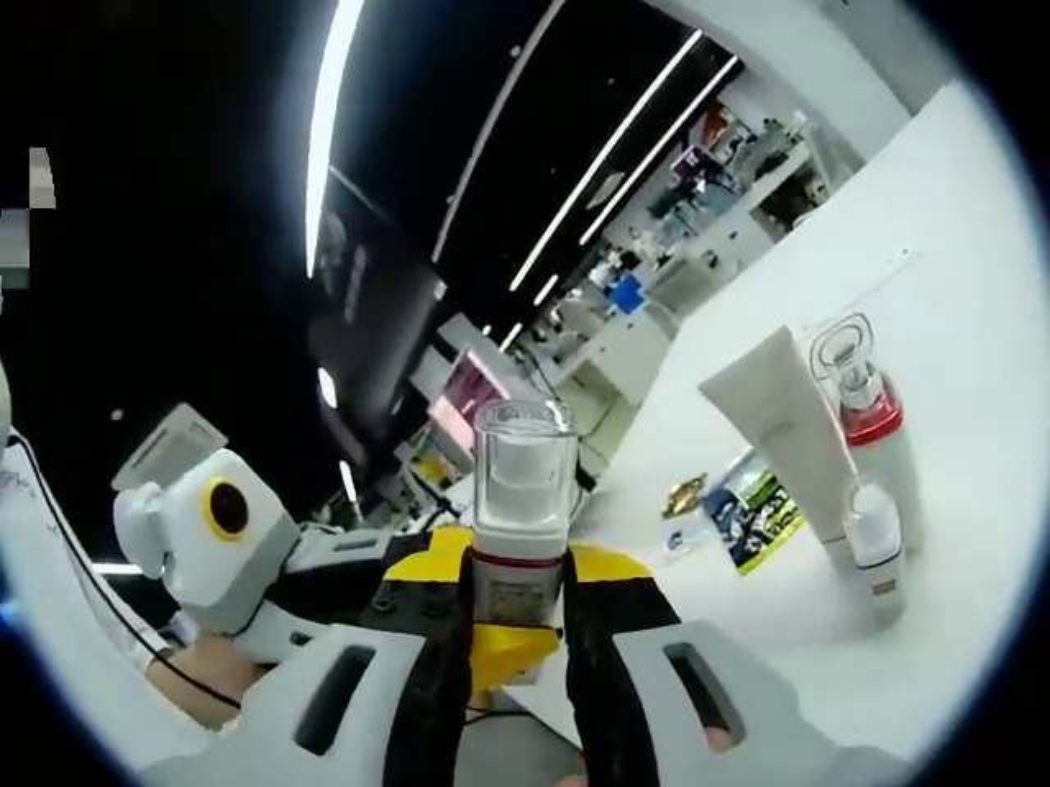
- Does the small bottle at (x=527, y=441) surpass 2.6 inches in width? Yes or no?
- no
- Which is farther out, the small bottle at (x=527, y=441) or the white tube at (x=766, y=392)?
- the white tube
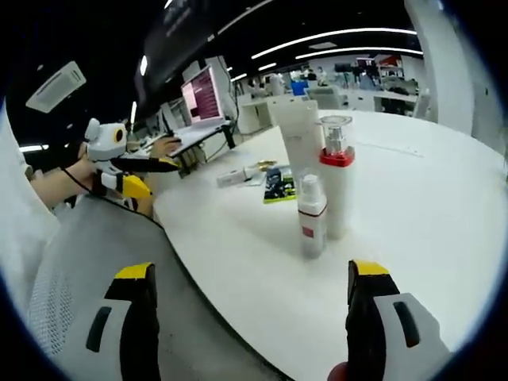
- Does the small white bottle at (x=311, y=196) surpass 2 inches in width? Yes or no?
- no
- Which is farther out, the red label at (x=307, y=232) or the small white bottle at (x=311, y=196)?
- the red label
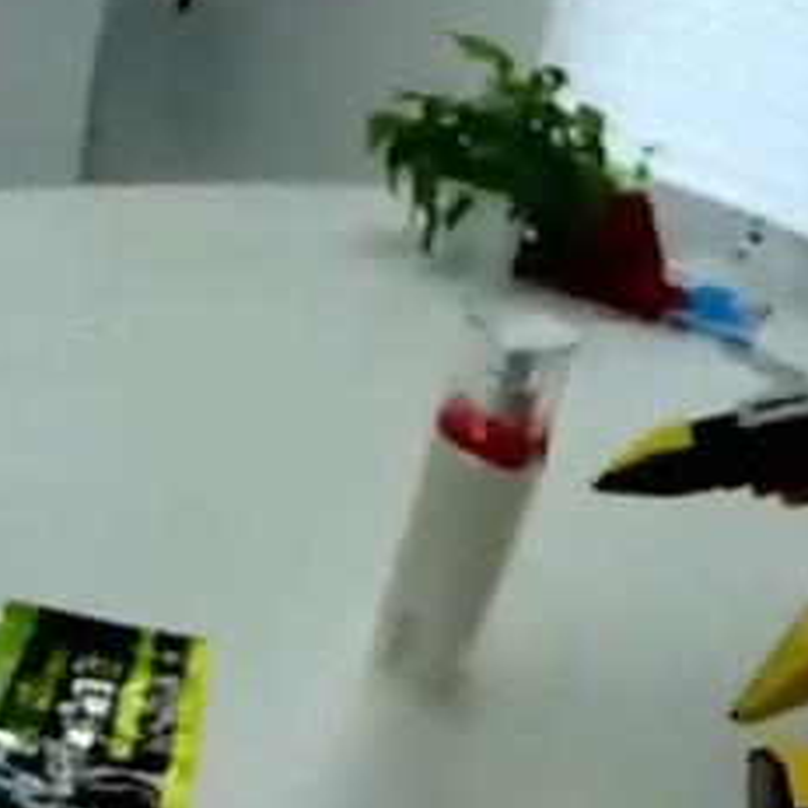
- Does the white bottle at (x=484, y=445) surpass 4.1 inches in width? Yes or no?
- no
